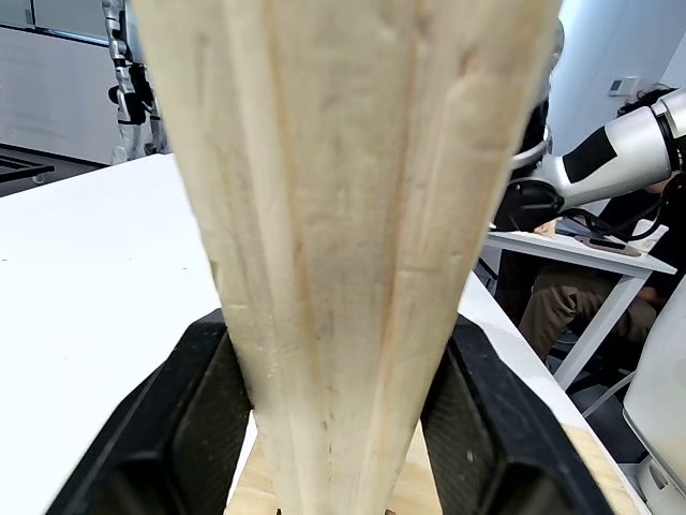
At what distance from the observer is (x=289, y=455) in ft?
0.273

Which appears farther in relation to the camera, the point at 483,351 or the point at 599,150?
the point at 599,150

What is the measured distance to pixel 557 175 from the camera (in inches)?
12.08

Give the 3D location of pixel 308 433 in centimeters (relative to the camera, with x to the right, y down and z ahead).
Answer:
(-0.8, 3.6, 7.6)

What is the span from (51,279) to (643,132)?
52.2 centimetres

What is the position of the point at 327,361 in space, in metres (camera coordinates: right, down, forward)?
(-0.003, 0.015, 0.062)

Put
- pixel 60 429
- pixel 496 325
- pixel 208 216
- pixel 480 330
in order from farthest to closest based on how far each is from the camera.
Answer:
1. pixel 496 325
2. pixel 60 429
3. pixel 480 330
4. pixel 208 216

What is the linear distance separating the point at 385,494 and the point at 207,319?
0.069 meters

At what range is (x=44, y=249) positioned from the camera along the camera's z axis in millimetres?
315

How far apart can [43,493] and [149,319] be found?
14.0cm

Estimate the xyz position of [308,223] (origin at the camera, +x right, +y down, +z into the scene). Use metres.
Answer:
(-0.005, -0.009, 0.049)

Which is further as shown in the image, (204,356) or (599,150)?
(599,150)

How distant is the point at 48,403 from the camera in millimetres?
193

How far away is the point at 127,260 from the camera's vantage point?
1.096 ft

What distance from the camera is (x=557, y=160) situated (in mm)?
314

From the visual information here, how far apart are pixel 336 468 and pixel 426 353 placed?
0.044 meters

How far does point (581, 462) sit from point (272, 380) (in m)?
0.056

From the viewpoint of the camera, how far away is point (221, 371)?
64 mm

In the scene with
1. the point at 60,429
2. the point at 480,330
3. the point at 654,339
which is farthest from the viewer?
the point at 654,339

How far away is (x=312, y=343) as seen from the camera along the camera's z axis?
0.197 feet

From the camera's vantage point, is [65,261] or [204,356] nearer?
[204,356]

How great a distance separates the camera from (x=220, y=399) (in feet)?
0.210

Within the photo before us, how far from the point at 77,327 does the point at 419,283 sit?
29.0 cm
